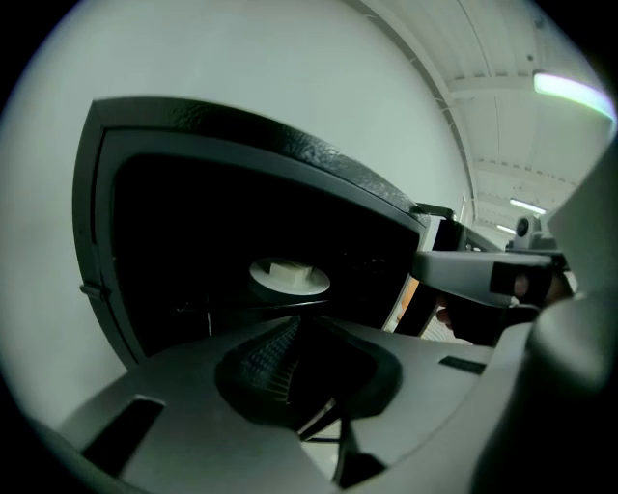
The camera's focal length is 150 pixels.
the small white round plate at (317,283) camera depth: 258 mm
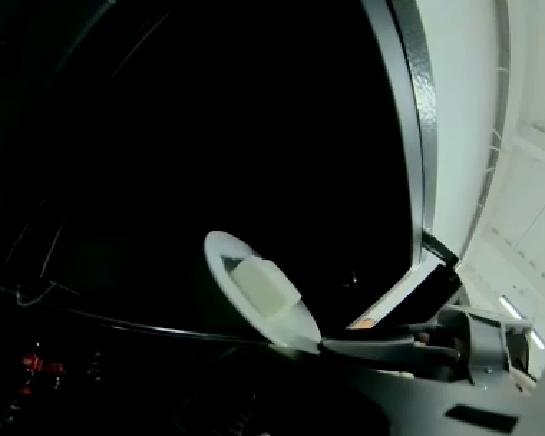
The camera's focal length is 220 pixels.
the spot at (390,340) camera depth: 143 mm
